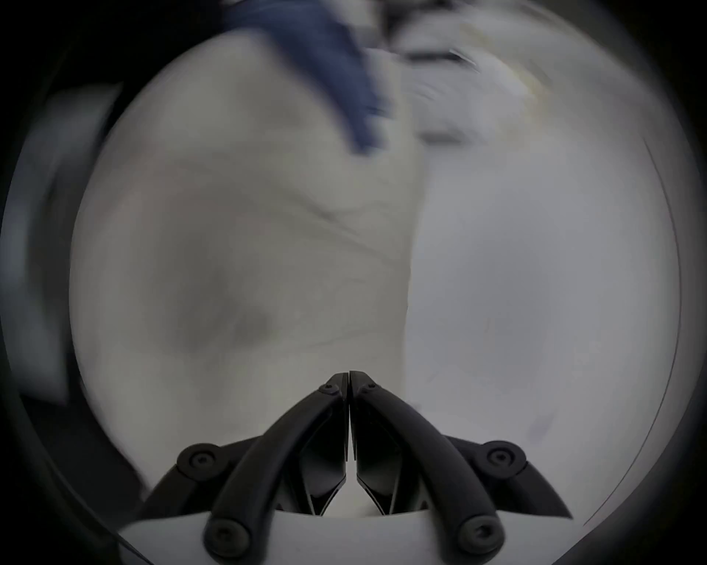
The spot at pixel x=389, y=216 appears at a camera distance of 28.1 inches.
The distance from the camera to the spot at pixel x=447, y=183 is 44.3 inches.
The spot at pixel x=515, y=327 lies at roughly 36.2 inches from the camera.
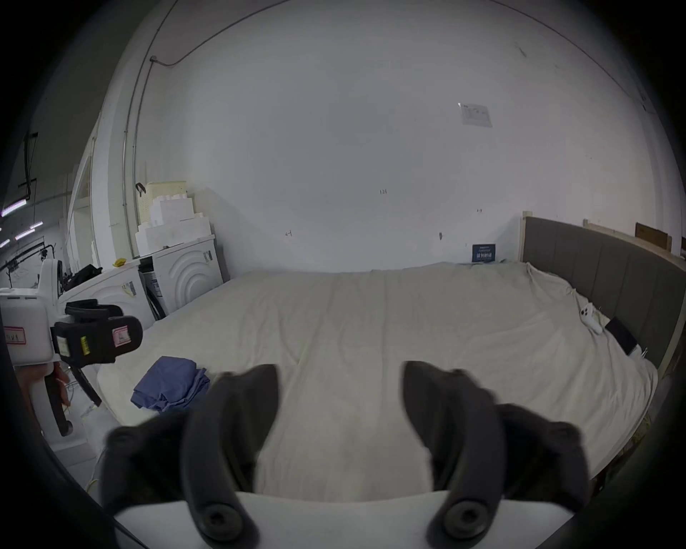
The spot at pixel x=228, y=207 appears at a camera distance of 53.2 inches.
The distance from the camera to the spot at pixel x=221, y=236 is 56.9 inches.
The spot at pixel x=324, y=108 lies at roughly 39.9 inches from the camera.
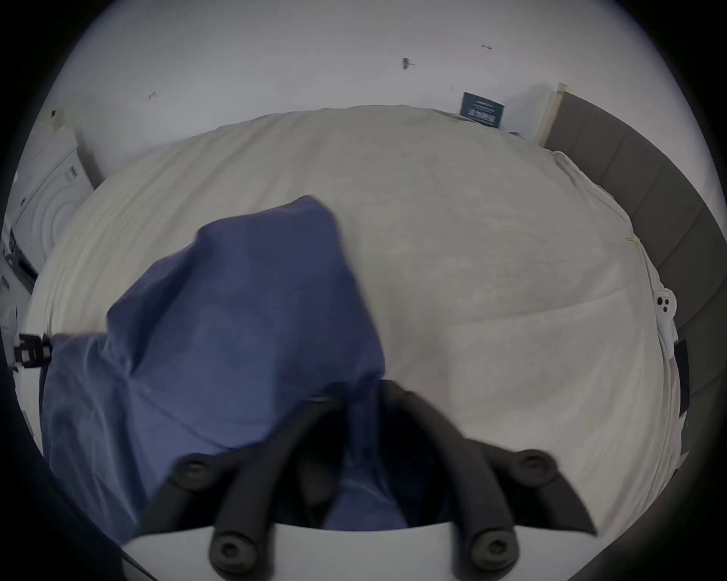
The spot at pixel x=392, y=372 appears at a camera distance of 4.5 inches.
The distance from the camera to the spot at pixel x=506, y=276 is 5.9 inches.
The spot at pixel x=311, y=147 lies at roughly 10.7 inches from the camera.
